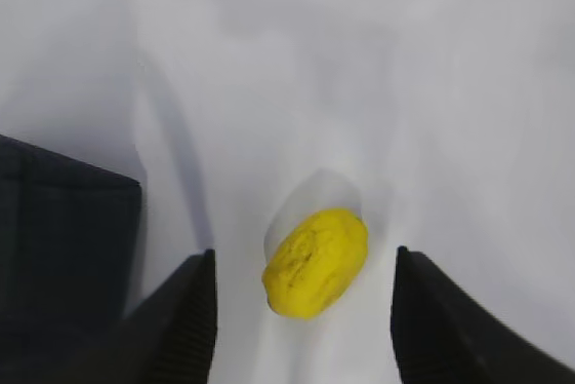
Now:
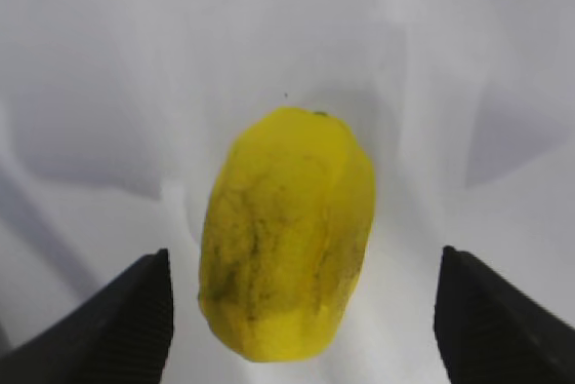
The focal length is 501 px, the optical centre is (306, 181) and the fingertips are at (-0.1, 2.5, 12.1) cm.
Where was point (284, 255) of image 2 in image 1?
[319, 265]
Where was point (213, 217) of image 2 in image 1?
[295, 237]
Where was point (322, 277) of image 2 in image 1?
[329, 284]
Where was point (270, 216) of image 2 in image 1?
[321, 247]
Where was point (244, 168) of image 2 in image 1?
[319, 224]
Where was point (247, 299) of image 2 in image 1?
[293, 276]
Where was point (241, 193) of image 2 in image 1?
[313, 232]
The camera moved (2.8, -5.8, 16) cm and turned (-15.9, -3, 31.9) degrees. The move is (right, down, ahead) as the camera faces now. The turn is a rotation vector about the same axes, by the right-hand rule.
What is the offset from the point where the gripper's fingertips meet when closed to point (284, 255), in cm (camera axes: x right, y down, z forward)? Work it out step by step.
Match in image 1: (319, 265)
Lens distortion: small
Without the rotation = (319, 265) rotated by (15.9, 3, -31.9) degrees = (349, 105)
Parallax in y = 105 − 255 = -150 px
Pixels from centre = 105 − 181 = -76 px
Depth = (focal length × move down − pixels from centre × move ahead) ÷ parallax = (501 × (-5.8) − (-76) × 16) ÷ (-150) = (-2905.8 − (-1216)) ÷ (-150) = -1689.8 ÷ (-150) = 11.3 cm
Right of the camera = (x − centre x) × depth ÷ focal length = (284 − 306) × 11.3 ÷ 501 = -0.5 cm
Down from the camera = (y − centre y) × depth ÷ focal length = (255 − 181) × 11.3 ÷ 501 = 1.7 cm
From the fingertips = (right, down, depth) − fingertips = (-0.5, 1.7, 11.3) − (-0.1, 2.5, 12.1) = (-0.4, -0.8, -0.8) cm
Between the fingers? maybe
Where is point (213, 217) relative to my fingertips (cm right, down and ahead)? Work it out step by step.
Match in image 1: (295, 237)
Lens distortion: small
Without the rotation = (295, 237) rotated by (15.9, 3, -31.9) degrees = (313, 94)
Parallax in y = 94 − 217 = -123 px
Pixels from centre = 94 − 181 = -87 px
Depth = (focal length × move down − pixels from centre × move ahead) ÷ parallax = (501 × (-5.8) − (-87) × 16) ÷ (-123) = (-2905.8 − (-1392)) ÷ (-123) = -1513.8 ÷ (-123) = 12.3 cm
Right of the camera = (x − centre x) × depth ÷ focal length = (213 − 306) × 12.3 ÷ 501 = -2.3 cm
Down from the camera = (y − centre y) × depth ÷ focal length = (217 − 181) × 12.3 ÷ 501 = 0.9 cm
From the fingertips = (right, down, depth) − fingertips = (-2.3, 0.9, 12.3) − (-0.1, 2.5, 12.1) = (-2.2, -1.6, 0.2) cm
Between the fingers? maybe
